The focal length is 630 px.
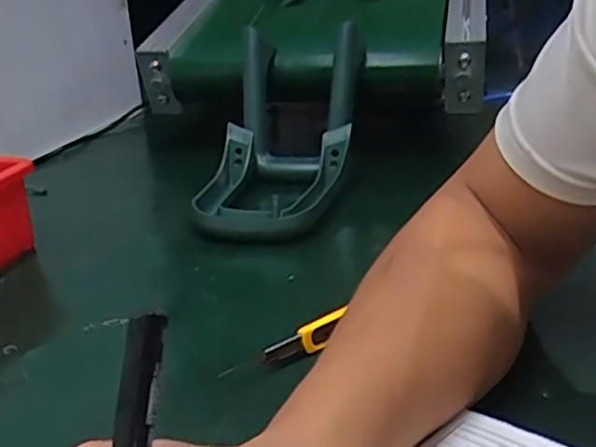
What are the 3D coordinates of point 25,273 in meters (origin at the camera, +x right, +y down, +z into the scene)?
(-0.207, 0.038, 0.481)

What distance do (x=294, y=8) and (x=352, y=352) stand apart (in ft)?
2.041

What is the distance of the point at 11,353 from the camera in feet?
1.251

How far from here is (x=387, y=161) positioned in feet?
2.910

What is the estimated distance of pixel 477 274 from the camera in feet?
1.017

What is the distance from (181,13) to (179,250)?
1.351 feet

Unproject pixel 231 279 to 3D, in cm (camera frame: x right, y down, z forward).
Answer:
(-4.9, 4.1, 46.9)

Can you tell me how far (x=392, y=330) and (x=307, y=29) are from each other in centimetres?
57.8

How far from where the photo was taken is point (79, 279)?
472 mm

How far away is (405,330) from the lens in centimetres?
27.8

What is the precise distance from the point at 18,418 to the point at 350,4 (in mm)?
680

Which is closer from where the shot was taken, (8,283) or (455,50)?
(8,283)

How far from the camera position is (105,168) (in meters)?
0.789

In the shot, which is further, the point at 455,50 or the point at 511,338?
the point at 455,50

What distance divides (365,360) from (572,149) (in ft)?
0.443

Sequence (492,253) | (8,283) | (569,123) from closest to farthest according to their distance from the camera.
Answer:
(569,123) < (492,253) < (8,283)

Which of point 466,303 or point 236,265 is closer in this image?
point 466,303

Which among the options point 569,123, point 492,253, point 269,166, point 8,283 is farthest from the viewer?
point 269,166

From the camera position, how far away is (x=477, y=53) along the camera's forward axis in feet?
2.084

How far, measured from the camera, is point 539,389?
0.326 m

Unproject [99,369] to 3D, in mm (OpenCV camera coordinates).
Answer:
(-115, 85, 367)

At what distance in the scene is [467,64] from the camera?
2.106ft

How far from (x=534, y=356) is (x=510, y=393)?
2.4cm
